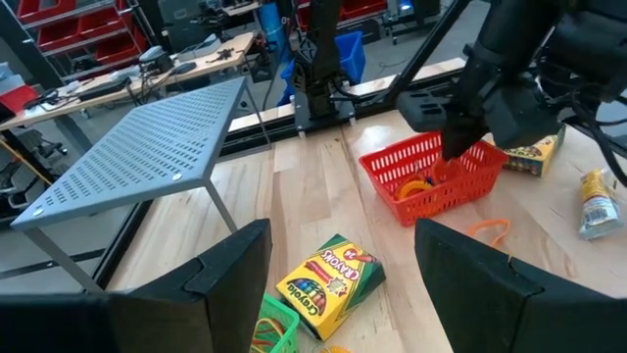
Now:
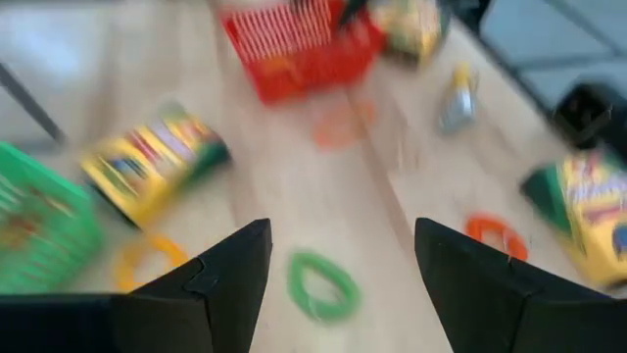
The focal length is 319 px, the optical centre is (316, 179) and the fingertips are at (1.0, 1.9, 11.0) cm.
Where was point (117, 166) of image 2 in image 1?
[301, 286]
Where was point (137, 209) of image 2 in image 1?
[322, 323]
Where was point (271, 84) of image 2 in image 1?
[407, 209]
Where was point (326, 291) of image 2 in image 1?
out of view
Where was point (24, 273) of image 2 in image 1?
out of view
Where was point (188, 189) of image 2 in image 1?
[354, 304]
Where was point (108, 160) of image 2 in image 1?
[294, 282]
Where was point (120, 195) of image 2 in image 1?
[305, 310]
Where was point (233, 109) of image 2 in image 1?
[377, 229]
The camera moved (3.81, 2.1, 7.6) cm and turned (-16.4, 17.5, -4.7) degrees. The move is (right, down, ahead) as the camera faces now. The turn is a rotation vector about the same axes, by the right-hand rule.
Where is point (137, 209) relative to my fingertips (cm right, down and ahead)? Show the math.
Same point in image 1: (322, 323)
Lens distortion: small
Corrected for the turn = (322, 323) rotated by (16.4, -17.5, 4.7) degrees = (217, 223)
Shift in x = 217 - 137 = 80 px
Pixels from centre = 217 - 316 = -99 px
Depth = (focal length * move right - pixels from centre * move ahead) / shift = (319 * 3.81 - (-99) * 7.6) / 80 = (1215.39 - (-752.4)) / 80 = 1967.79 / 80 = 24.6 cm
Right of the camera = (x - centre x) * depth / focal length = (137 - 316) * 24.6 / 319 = -13.8 cm
Down from the camera = (y - centre y) * depth / focal length = (209 - 179) * 24.6 / 319 = 2.3 cm
Offset = (right, down, depth) - fingertips = (-13.8, 2.3, 24.6) - (1.0, 1.9, 11.0) = (-14.8, 0.4, 13.6) cm
Would closing now pinch that exact spot? no
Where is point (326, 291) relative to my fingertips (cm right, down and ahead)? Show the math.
Same point in image 1: out of view, so can't triangulate
Estimated depth: about 23.0 cm
Right of the camera = (x - centre x) * depth / focal length = (326 - 316) * 23.0 / 319 = 0.7 cm
Down from the camera = (y - centre y) * depth / focal length = (291 - 179) * 23.0 / 319 = 8.1 cm
Offset = (right, down, depth) - fingertips = (0.7, 8.1, 23.0) - (1.0, 1.9, 11.0) = (-0.3, 6.2, 12.0) cm
Would closing now pinch that exact spot? no
